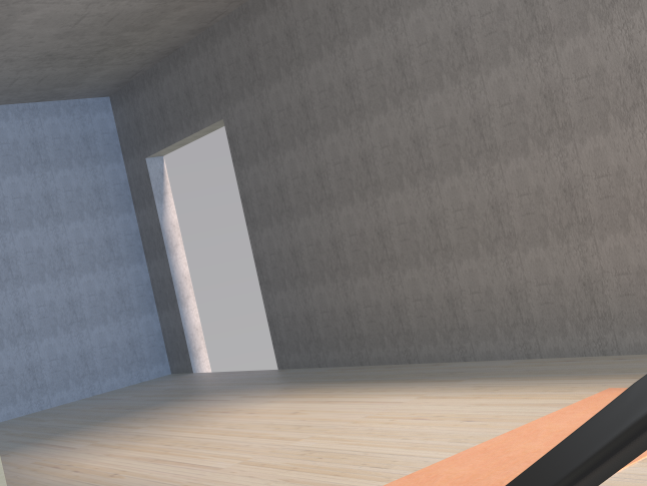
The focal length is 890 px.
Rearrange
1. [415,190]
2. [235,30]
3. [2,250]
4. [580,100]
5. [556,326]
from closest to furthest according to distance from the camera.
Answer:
[580,100] → [556,326] → [415,190] → [235,30] → [2,250]

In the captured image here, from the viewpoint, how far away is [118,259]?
8445mm

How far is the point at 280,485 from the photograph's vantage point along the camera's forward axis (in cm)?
337

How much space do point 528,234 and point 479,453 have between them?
1.97 m

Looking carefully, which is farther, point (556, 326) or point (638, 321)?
point (556, 326)

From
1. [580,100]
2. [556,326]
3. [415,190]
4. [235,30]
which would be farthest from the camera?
[235,30]

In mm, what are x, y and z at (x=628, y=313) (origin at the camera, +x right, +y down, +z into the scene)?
(1532, 355, 4532)

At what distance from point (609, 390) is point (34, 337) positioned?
5.54 m

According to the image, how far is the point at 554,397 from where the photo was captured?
3935 mm

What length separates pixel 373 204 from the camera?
19.3ft

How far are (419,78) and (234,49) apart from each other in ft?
6.46

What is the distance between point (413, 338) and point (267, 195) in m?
1.74

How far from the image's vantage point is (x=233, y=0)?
6.52 m

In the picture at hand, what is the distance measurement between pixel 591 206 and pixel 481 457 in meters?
1.89

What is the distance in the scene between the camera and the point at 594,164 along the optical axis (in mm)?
4556

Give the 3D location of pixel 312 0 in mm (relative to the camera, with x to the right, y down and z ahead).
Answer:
(-74, -1618, 6041)

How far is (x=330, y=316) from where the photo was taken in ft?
21.2

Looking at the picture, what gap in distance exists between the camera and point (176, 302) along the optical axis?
8259 mm

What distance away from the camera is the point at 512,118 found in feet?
16.1

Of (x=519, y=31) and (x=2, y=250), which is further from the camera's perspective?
(x=2, y=250)

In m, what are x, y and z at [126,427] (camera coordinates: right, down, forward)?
(-1.29, 1.20, 5.70)

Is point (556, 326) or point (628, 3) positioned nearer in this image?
point (628, 3)

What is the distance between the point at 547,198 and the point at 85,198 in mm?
4919
